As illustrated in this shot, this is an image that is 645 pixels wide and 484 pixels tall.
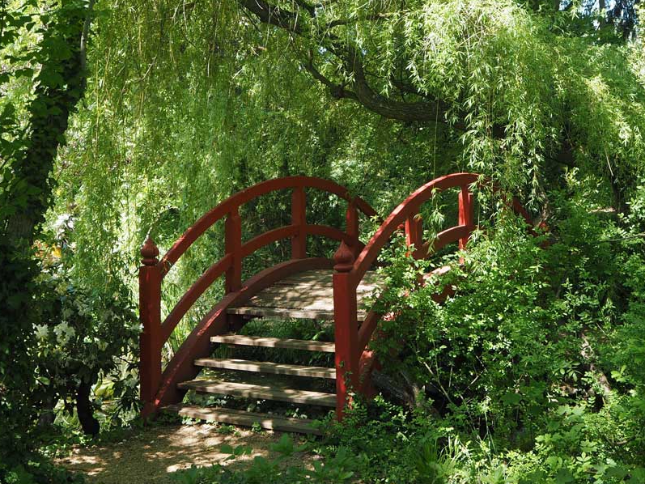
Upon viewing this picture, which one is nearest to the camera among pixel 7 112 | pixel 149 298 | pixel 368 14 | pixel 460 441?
pixel 7 112

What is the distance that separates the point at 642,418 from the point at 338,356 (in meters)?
1.84

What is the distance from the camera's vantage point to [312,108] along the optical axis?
24.3 ft

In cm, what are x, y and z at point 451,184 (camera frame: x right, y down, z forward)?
(100, -45, 626)

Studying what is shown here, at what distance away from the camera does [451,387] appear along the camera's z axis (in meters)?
5.80

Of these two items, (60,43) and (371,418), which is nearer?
(60,43)

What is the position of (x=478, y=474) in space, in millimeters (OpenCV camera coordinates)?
(779, 1161, 4055)

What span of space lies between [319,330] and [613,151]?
112 inches

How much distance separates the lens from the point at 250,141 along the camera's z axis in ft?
21.9

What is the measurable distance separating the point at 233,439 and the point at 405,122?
4.07 meters

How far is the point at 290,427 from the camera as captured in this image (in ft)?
16.2

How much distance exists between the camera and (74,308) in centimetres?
491

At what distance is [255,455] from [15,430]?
1377mm

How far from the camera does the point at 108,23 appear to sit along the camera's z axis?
211 inches

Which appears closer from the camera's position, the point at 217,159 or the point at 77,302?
the point at 77,302

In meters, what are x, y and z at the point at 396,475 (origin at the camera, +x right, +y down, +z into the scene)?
(0.37, 1.16, 4.07)

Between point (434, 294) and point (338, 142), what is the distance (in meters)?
2.84

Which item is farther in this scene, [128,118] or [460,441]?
[128,118]

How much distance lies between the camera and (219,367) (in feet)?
18.3

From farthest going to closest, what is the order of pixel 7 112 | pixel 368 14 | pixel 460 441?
pixel 368 14
pixel 460 441
pixel 7 112

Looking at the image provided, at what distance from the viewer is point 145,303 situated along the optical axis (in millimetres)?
5322

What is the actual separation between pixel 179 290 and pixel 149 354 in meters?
2.52

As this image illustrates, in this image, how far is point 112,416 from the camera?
17.7 ft
